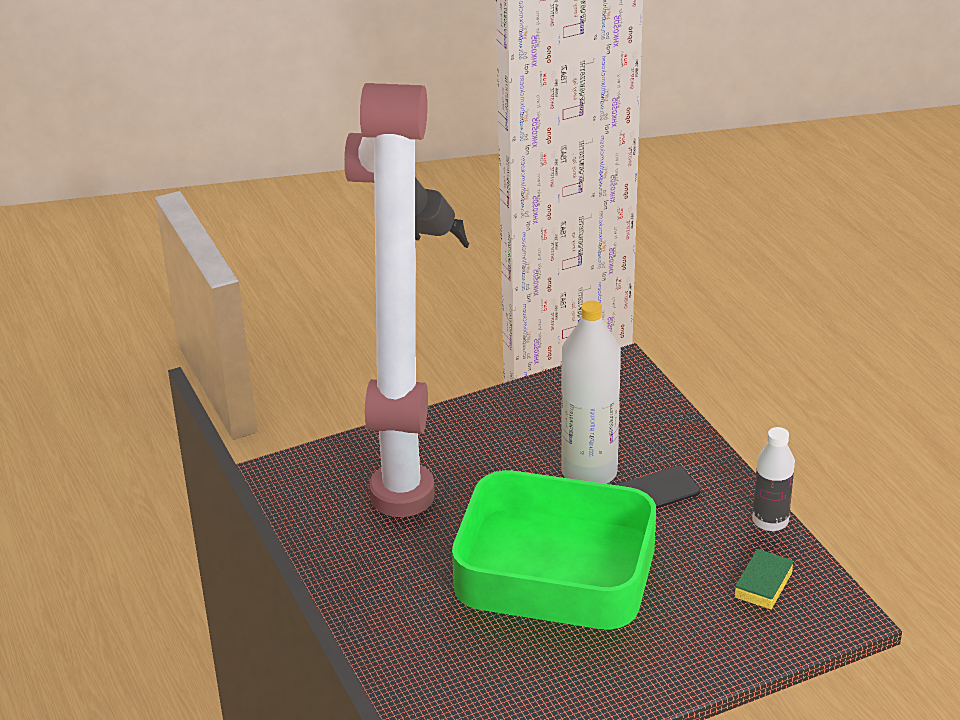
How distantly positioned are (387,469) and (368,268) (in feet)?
6.998

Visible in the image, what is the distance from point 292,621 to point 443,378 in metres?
2.071

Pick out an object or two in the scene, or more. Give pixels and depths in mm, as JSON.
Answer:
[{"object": "bin", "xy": [555, 549], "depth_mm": 2725}, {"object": "bottle", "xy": [590, 399], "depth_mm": 2739}]

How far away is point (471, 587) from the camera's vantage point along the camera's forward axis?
8.567 feet

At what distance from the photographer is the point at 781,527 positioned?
275.1 cm

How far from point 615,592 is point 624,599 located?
23mm

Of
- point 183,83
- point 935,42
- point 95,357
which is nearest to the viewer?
point 95,357

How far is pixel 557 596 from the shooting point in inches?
101.46

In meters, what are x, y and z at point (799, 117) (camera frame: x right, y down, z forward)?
(0.946, -0.718, 5.425)

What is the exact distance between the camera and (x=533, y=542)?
273.9cm

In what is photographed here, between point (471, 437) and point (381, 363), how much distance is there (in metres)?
0.322

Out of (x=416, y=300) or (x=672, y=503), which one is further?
(x=416, y=300)

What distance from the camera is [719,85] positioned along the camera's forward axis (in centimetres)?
531.6

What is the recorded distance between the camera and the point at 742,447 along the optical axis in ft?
13.854

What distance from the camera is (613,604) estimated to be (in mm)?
2565

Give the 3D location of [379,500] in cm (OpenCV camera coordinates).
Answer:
(-15.3, 21.4, 278.7)

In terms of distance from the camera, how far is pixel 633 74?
12.480 ft

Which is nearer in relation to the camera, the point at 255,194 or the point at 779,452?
the point at 779,452
